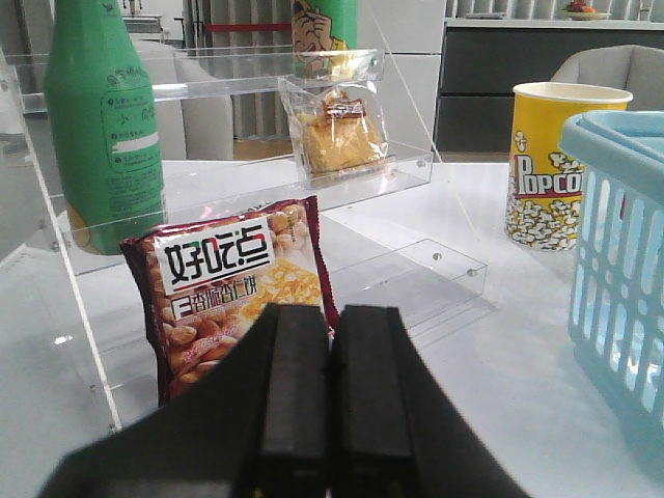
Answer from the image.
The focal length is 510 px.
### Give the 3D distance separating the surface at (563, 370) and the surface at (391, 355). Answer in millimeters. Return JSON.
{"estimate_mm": 364}

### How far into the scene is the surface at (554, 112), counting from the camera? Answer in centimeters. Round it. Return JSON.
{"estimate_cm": 53}

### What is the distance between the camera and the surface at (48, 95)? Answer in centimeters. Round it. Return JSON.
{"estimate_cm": 32}

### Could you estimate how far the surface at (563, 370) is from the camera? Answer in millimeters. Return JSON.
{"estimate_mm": 402}

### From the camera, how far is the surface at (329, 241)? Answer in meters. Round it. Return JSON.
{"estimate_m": 0.62}

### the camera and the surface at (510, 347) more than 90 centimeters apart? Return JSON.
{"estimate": false}

